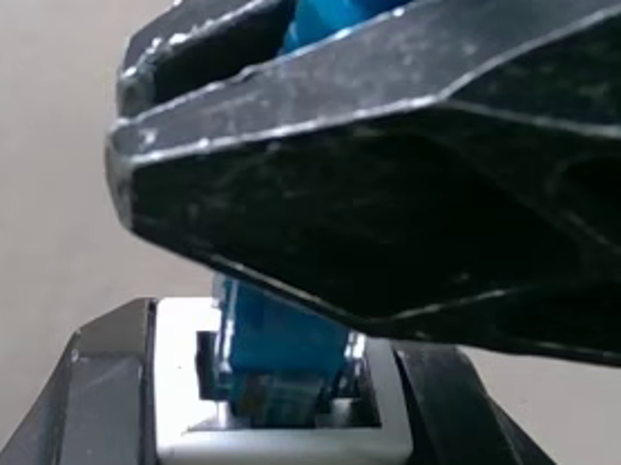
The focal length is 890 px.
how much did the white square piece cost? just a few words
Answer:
can't tell from a photo
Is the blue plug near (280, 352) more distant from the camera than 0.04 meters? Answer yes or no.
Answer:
Yes
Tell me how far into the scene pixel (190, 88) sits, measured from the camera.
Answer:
Approx. 0.063 meters
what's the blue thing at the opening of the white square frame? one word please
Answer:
plug
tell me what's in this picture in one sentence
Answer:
a close-up of dark gripper fingers around a blue plug, which sits at the opening of a white square socket held between dark supports.
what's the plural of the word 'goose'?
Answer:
the plural of 'goose' is 'geese'.
